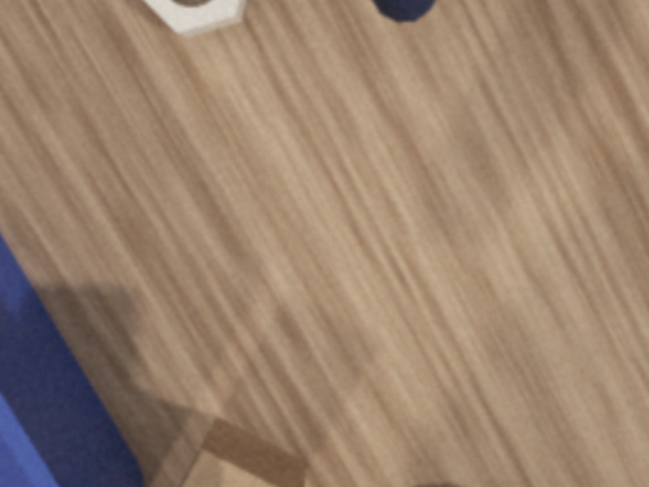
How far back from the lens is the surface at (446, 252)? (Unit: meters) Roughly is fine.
0.19m
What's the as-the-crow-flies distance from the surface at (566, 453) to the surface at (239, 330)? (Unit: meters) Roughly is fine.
0.07m
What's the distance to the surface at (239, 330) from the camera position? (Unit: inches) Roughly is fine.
8in
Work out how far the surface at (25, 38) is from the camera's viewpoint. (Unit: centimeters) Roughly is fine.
19cm
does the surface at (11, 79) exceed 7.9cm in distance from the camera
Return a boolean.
true
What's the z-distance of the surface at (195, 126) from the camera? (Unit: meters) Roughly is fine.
0.19m
